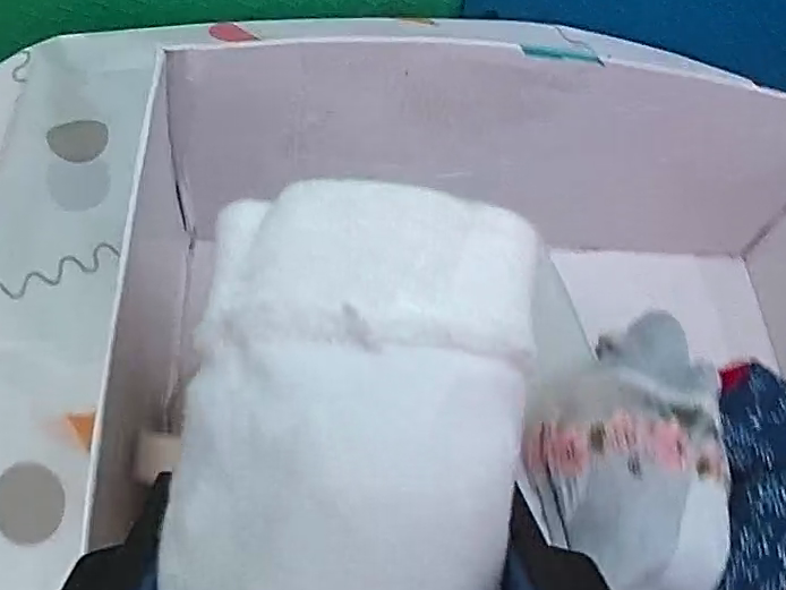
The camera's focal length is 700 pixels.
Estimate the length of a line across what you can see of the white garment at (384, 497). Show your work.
Real size ~ 4.7 cm
Endpoints: (175, 477), (507, 510)
Apparent size = sqrt((507 - 175)**2 + (510 - 477)**2) = 334 px
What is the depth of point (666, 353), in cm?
21.3
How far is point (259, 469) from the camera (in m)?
0.09
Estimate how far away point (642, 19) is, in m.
0.42
